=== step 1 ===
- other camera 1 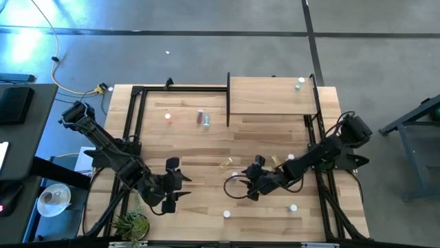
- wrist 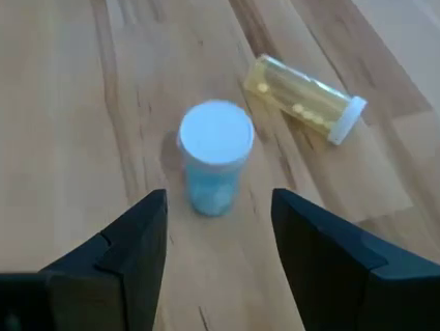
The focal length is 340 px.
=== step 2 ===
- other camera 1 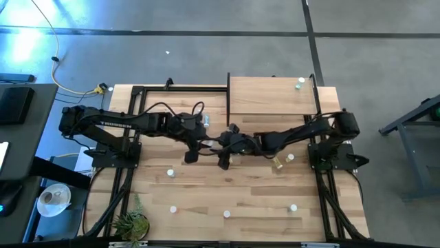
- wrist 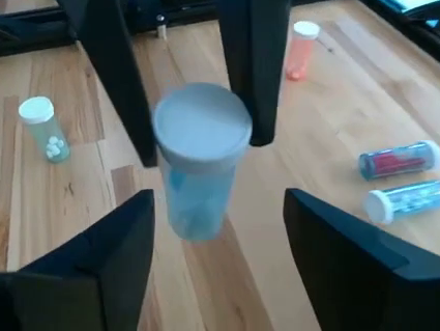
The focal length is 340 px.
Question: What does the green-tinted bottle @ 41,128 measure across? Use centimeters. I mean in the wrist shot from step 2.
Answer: 2.4 cm.

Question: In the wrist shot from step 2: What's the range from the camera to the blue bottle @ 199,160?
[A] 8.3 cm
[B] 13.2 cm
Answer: A

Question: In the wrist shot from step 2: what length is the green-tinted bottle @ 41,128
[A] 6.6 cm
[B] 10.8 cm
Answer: A

